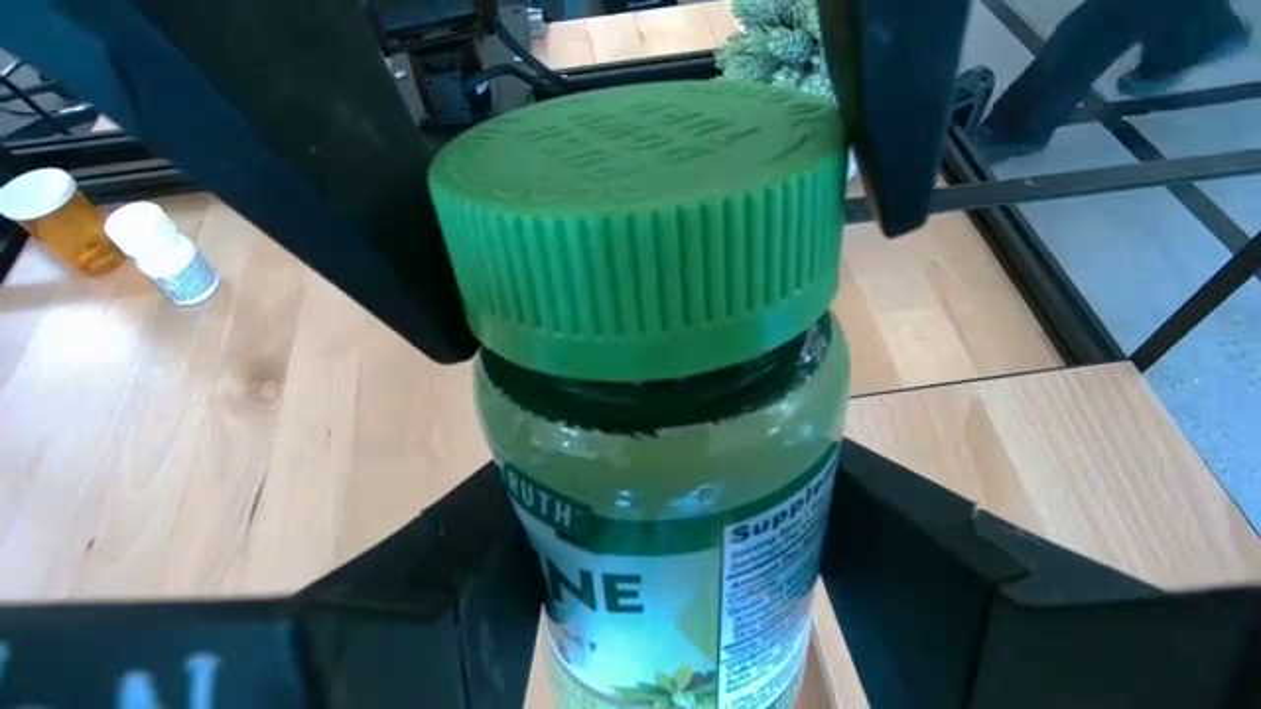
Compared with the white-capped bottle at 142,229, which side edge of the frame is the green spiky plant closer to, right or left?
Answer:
right
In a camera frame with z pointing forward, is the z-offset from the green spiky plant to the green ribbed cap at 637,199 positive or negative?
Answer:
negative
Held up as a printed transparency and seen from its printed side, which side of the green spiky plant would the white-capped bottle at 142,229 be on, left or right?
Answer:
left
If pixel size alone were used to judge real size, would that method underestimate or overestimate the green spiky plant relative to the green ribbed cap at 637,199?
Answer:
underestimate
